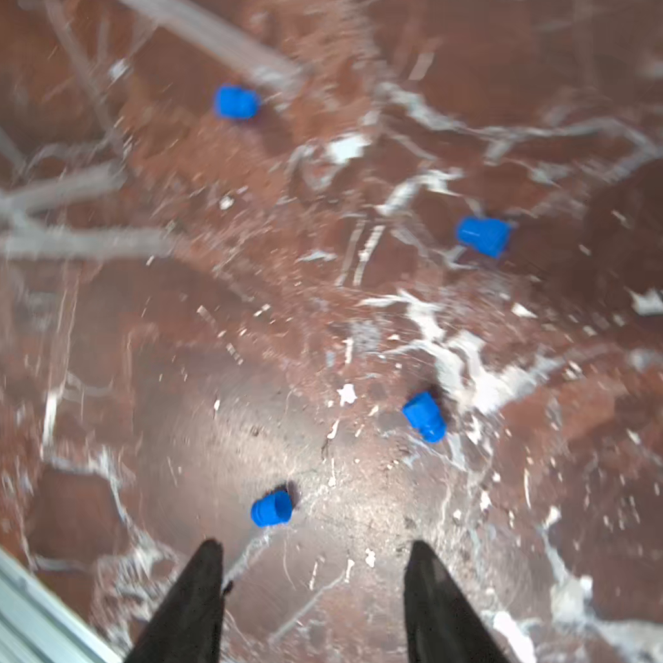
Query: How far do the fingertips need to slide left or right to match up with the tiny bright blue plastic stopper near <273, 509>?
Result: It comes to 2.1 cm to the left.
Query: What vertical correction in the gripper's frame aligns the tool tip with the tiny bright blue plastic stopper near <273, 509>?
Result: Shift 11.0 cm down.
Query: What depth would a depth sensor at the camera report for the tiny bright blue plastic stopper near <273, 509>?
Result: I'd estimate 23.9 cm.
